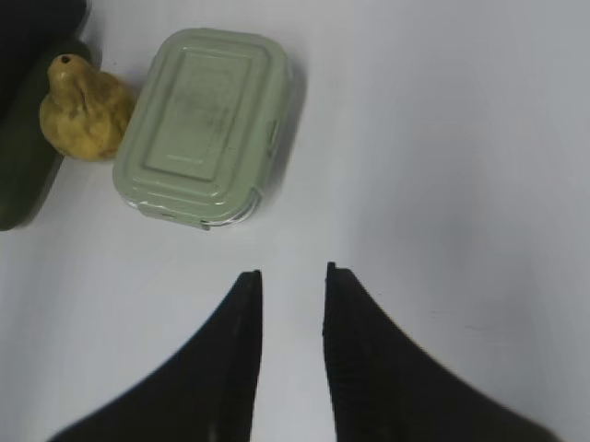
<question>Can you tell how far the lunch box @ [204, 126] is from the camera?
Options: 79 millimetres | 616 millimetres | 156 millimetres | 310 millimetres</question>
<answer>310 millimetres</answer>
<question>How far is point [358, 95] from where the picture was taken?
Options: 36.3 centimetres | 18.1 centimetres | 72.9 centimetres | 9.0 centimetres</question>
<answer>36.3 centimetres</answer>
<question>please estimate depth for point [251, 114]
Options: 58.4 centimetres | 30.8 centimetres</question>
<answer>30.8 centimetres</answer>
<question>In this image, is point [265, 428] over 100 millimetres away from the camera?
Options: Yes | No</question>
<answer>Yes</answer>
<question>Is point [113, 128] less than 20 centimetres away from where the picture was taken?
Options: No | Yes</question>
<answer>No</answer>
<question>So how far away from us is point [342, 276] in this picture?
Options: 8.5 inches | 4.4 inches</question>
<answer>4.4 inches</answer>
